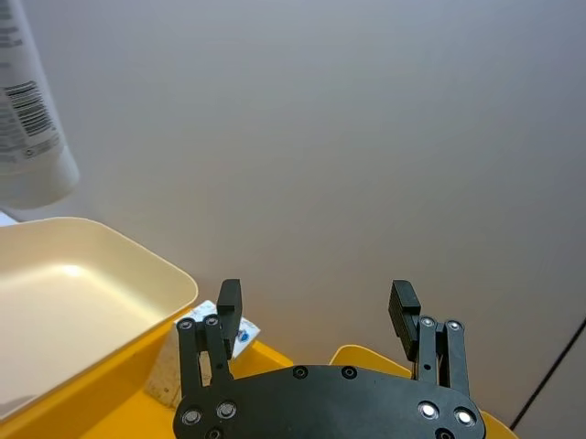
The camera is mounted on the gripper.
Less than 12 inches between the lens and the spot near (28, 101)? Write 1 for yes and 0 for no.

1

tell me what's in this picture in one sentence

a black two-fingered gripper is in front of a plain grey wall, with yellow and cream containers below and part of a white bottle with a barcode at the upper left.

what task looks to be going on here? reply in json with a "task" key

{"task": "unclear, possibly handling or sorting items around some containers"}

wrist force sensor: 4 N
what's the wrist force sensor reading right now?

4 N

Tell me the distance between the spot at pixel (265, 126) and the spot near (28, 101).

10.3 inches

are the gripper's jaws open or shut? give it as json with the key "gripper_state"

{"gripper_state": "open"}

